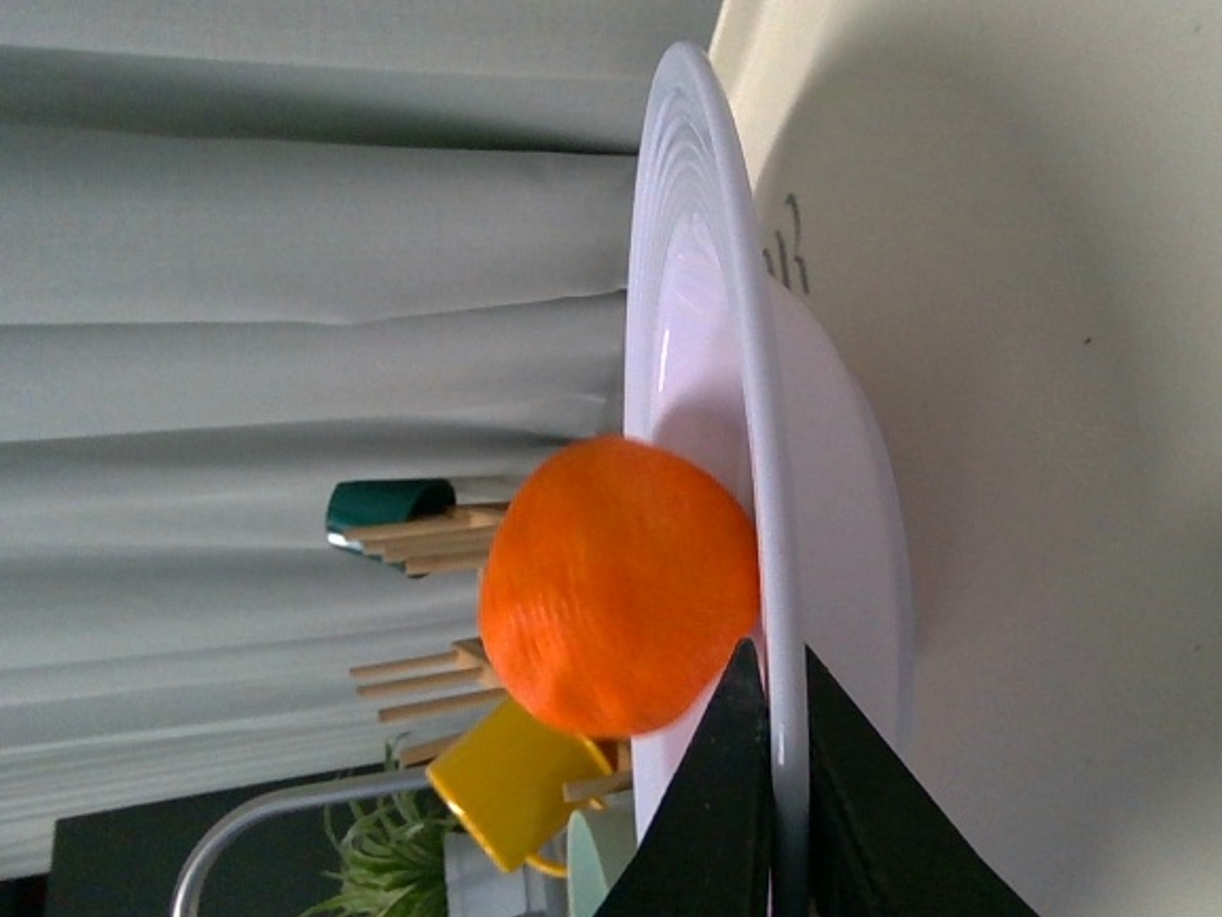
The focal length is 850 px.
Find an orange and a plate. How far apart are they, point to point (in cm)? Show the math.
Orange: pixel (619, 594), depth ≈ 16.7 cm
Plate: pixel (699, 365), depth ≈ 21.9 cm
Difference in the image plane ≈ 5.5 cm
Depth difference = 21.9 - 16.7 = 5.2 cm
Distance = √(difference in the image plane² + depth difference²) = √(5.5² + 5.2²) = 7.6 cm
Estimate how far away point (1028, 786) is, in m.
0.129
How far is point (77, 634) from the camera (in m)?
0.687
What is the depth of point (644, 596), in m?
0.167
